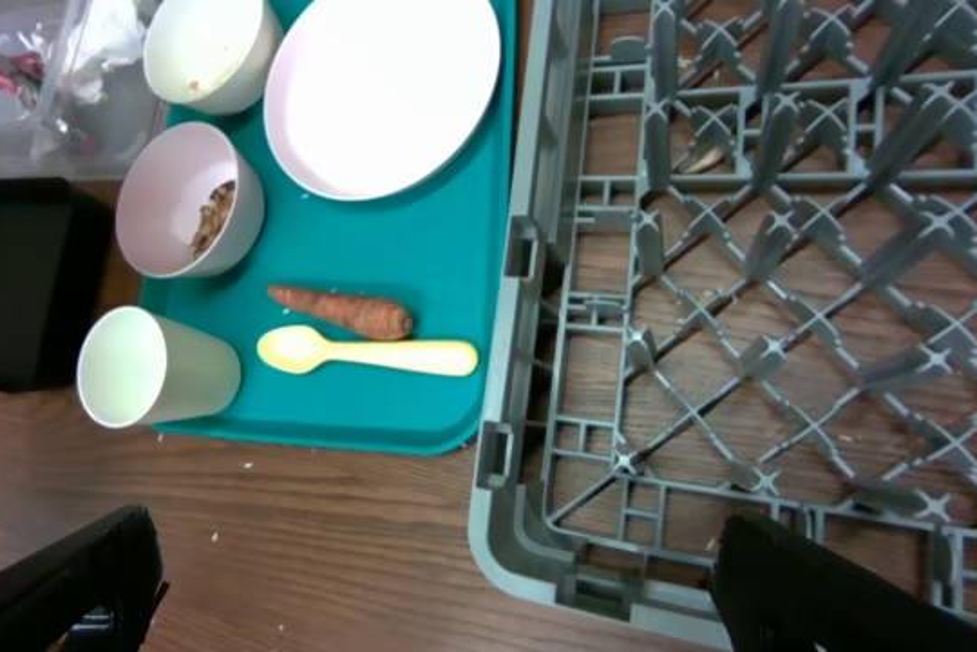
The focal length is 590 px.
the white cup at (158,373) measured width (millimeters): 65
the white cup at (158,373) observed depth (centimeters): 36
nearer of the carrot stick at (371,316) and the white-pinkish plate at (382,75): carrot stick
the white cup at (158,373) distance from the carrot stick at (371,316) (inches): 5
